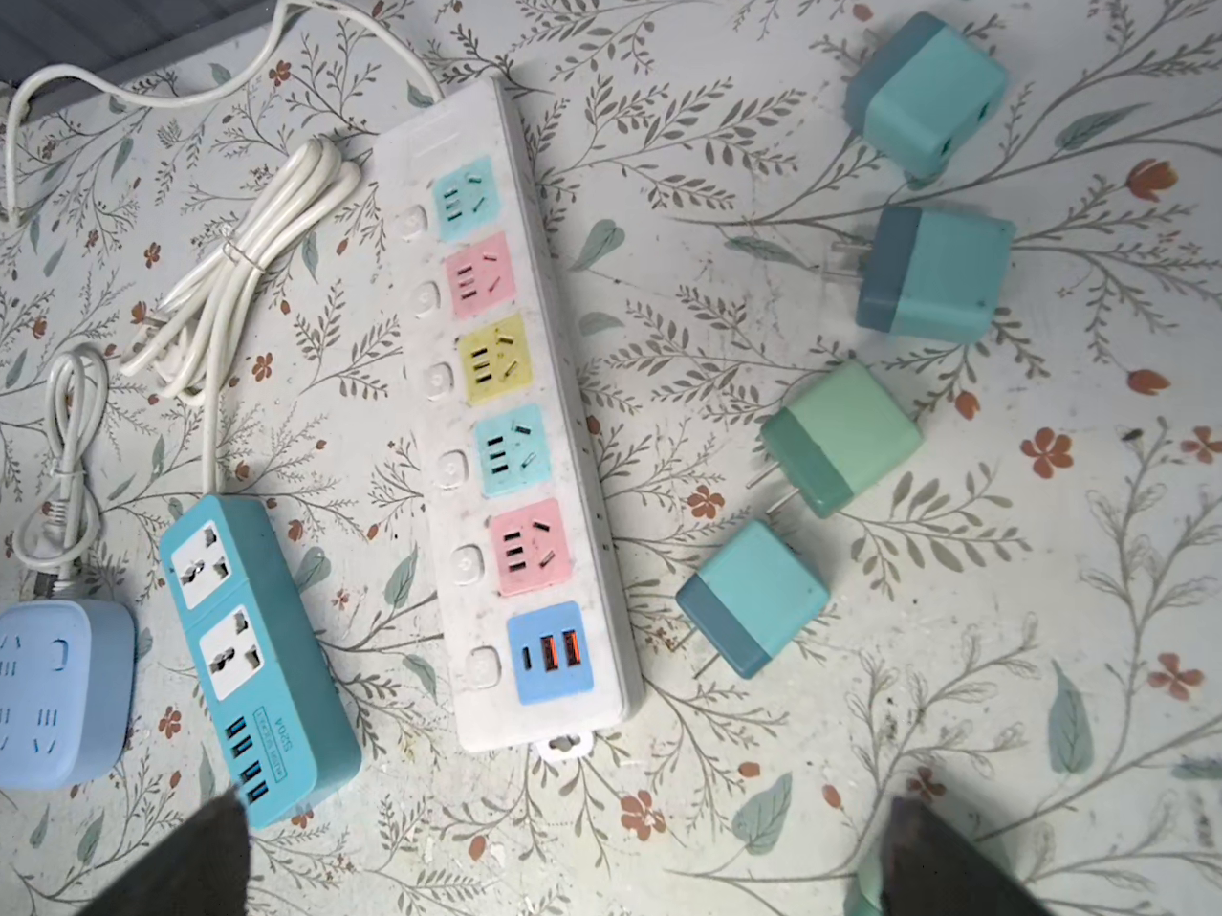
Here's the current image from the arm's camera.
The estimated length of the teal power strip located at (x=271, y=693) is 16 centimetres.
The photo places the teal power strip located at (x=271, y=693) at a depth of 31 centimetres.
